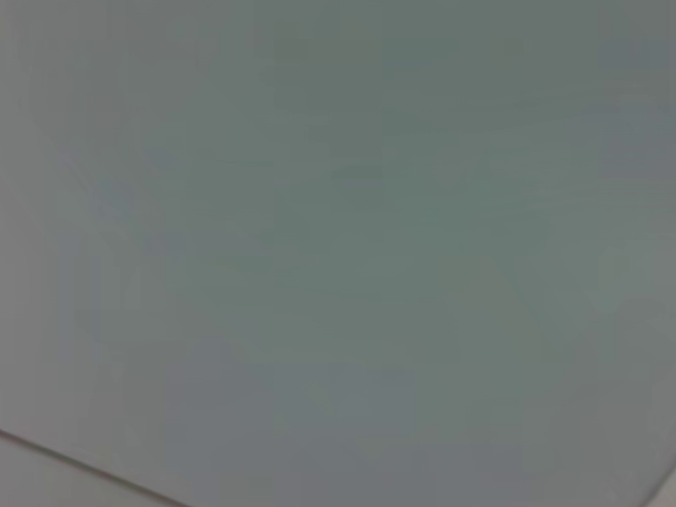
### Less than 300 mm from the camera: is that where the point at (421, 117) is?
no

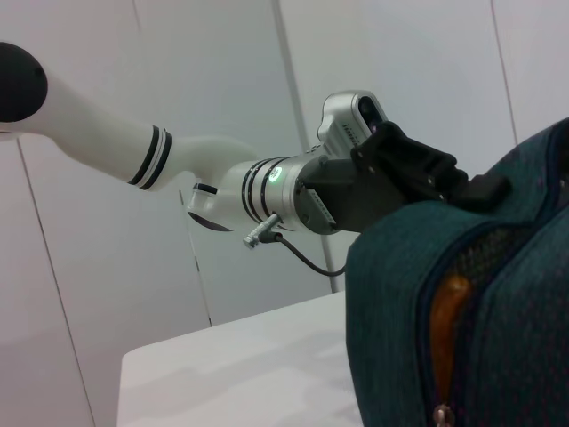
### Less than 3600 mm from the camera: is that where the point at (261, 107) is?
yes

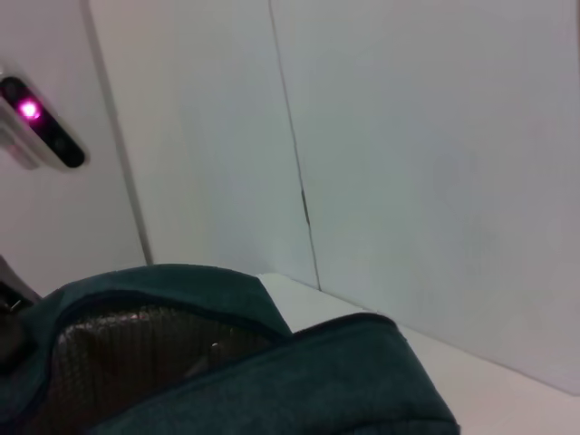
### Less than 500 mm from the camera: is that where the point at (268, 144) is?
no

